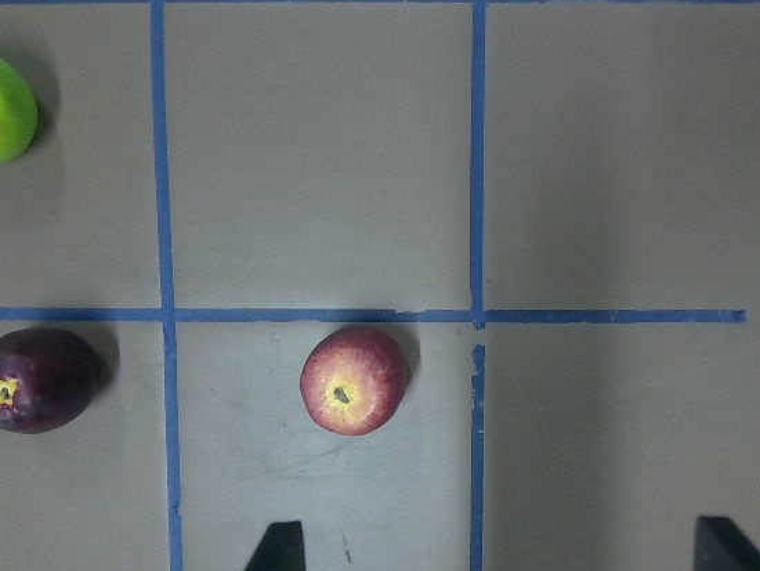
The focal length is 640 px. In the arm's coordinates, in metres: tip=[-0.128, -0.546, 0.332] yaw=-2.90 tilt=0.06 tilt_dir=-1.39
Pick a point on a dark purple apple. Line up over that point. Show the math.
Dark purple apple: pixel (50, 369)
Going straight down, the gripper lands at: (464, 355)
Error right in the picture ≈ -0.290 m
Error up in the picture ≈ 0.003 m
Picture right, in the arm's axes = (cos(yaw), sin(yaw)) = (cos(-2.90), sin(-2.90)) = (-0.971, -0.239)
Picture up, in the arm's axes = (-sin(yaw), cos(yaw)) = (0.239, -0.971)
Move = error right × picture right + error up × picture up = -0.290 × (-0.971, -0.239) + 0.003 × (0.239, -0.971) = (0.282, 0.066) m
Goal = tip + move = (-0.128, -0.546) + (0.282, 0.066) = (0.154, -0.480) m
Distance to move = √(0.282² + 0.066²) = 0.290 m
Lined up before moving (within 0.02 m)? 0.290 ≥ 0.02, so no
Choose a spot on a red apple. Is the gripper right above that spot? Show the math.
Red apple: pixel (354, 376)
Going straight down, the gripper lands at: (464, 355)
Error right in the picture ≈ -0.078 m
Error up in the picture ≈ -0.006 m
Picture right, in the arm's axes = (cos(yaw), sin(yaw)) = (cos(-2.90), sin(-2.90)) = (-0.971, -0.239)
Picture up, in the arm's axes = (-sin(yaw), cos(yaw)) = (0.239, -0.971)
Move = error right × picture right + error up × picture up = -0.078 × (-0.971, -0.239) + (-0.006) × (0.239, -0.971) = (0.074, 0.024) m
Goal = tip + move = (-0.128, -0.546) + (0.074, 0.024) = (-0.054, -0.522) m
Distance to move = √(0.074² + 0.024²) = 0.078 m
Lined up (within 0.02 m)? 0.078 ≥ 0.02, so no
